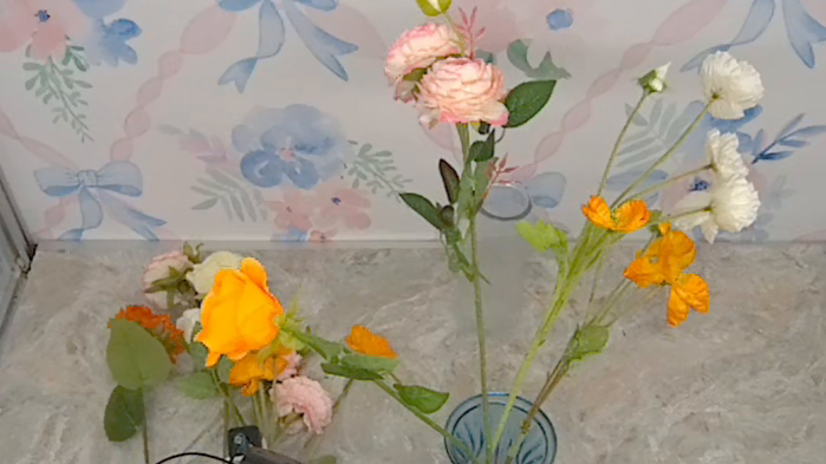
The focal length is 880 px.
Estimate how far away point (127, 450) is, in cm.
102.7
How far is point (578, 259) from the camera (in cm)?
74.6
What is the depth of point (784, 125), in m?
1.125
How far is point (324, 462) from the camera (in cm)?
101.6
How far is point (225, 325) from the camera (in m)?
0.609
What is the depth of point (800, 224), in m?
1.251
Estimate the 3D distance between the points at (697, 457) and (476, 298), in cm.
42.1
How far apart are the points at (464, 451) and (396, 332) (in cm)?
36.4
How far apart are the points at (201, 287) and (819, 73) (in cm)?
79.0
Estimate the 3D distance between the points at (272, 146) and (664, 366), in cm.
57.5
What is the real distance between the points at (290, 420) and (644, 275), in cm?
47.3
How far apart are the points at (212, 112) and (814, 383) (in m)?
0.824
